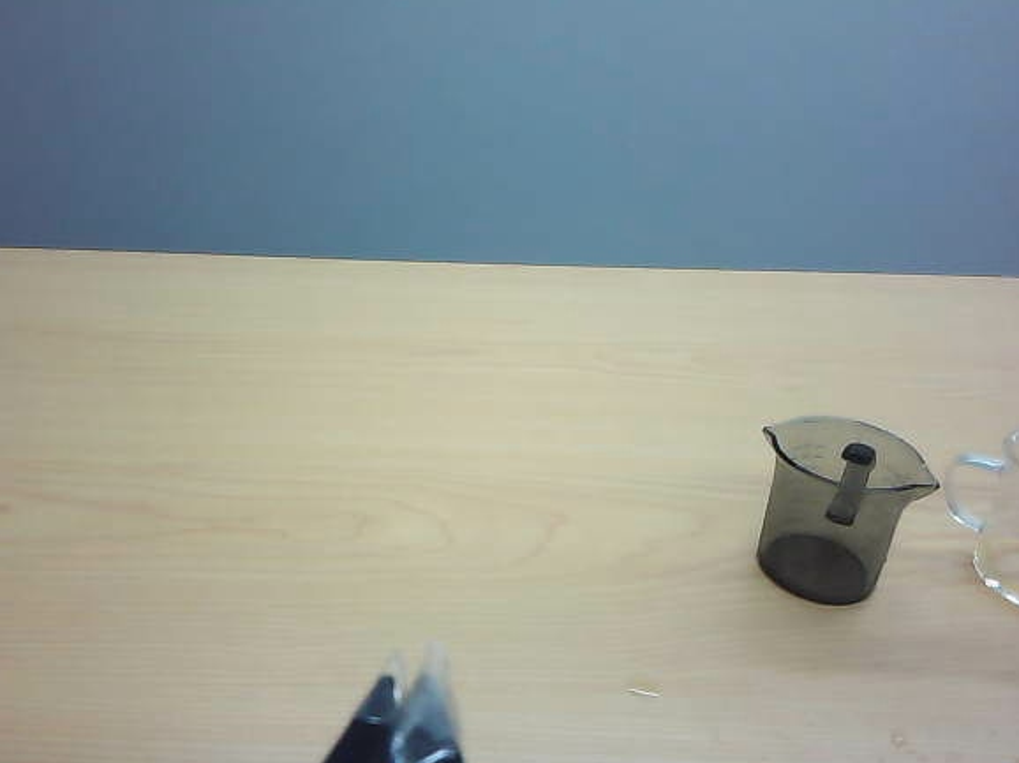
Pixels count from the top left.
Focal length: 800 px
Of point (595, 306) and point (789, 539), point (595, 306) is lower.
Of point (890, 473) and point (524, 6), point (524, 6) is higher.
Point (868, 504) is 5.4 cm above the table.
